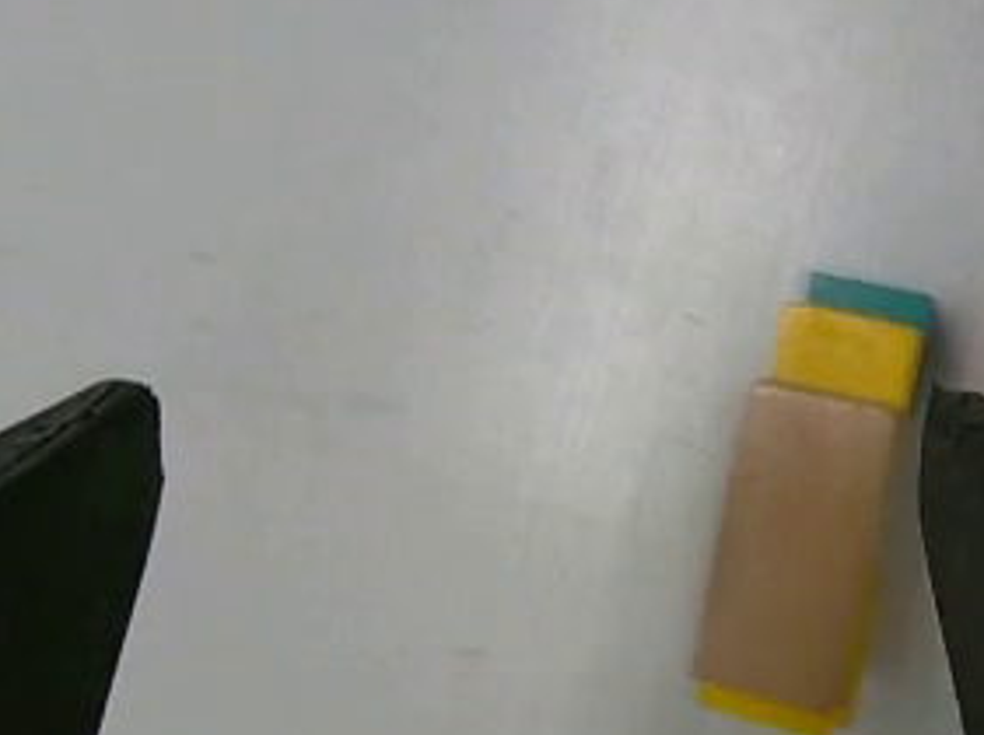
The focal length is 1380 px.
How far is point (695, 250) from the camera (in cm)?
32.6
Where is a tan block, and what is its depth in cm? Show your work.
Position in the image: (814, 460)
Edge pixels: (770, 697), (827, 398)
Span in pixels = sqrt((827 - 770)^2 + (697 - 398)^2) = 304 px
Actual span: about 4.9 cm
Depth = focal length * actual span / span in pixels = 1380 * 4.9 / 304 = 22.2 cm
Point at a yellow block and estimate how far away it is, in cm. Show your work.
Position in the image: (838, 355)
Edge pixels: (779, 339), (919, 372)
Span in pixels = sqrt((919 - 779)^2 + (372 - 339)^2) = 144 px
Actual span: about 2.5 cm
Depth = focal length * actual span / span in pixels = 1380 * 2.5 / 144 = 24.0 cm
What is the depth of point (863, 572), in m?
0.219
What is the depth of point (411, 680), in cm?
33.5
